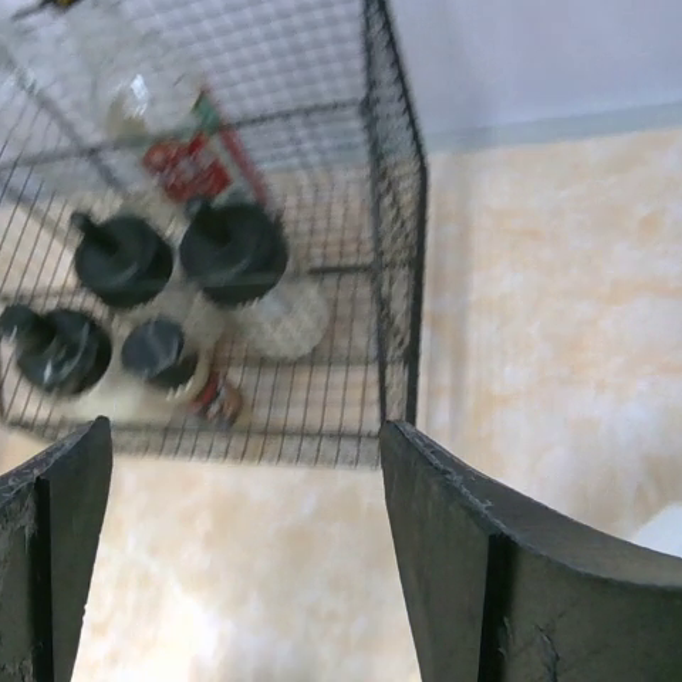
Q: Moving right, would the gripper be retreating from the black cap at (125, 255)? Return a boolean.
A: true
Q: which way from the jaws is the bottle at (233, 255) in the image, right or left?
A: left
